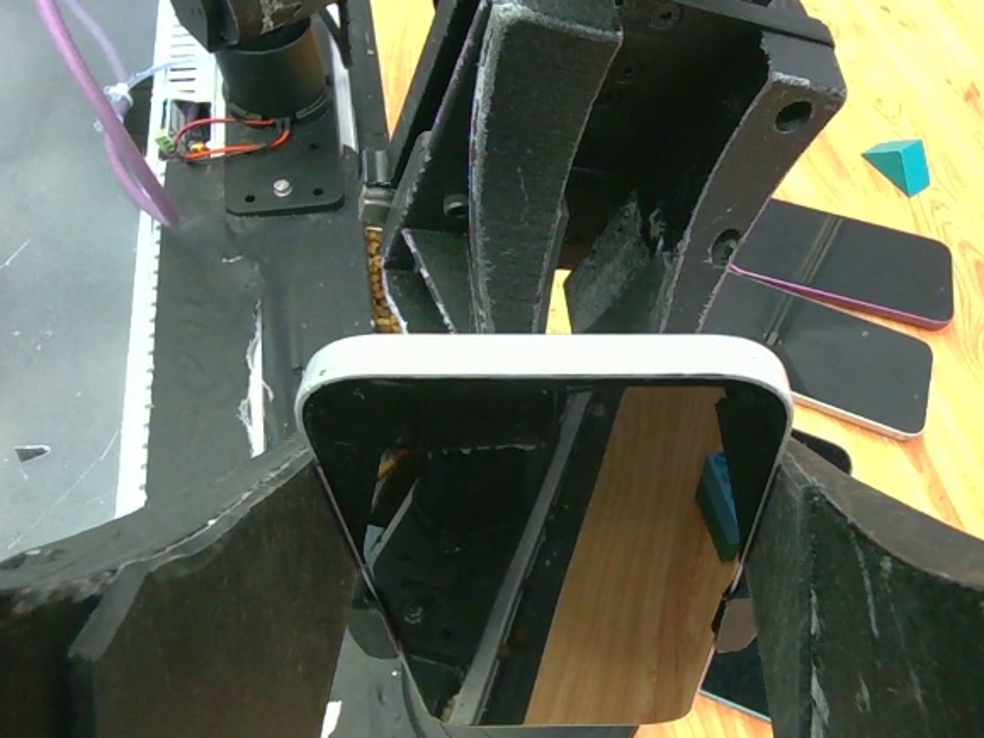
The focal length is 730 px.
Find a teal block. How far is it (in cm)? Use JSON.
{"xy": [898, 155], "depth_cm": 51.6}
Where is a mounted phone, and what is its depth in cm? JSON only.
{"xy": [546, 465], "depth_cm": 10.8}
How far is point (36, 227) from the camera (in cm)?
42.2
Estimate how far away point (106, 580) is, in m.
0.03
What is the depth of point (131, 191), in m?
0.43
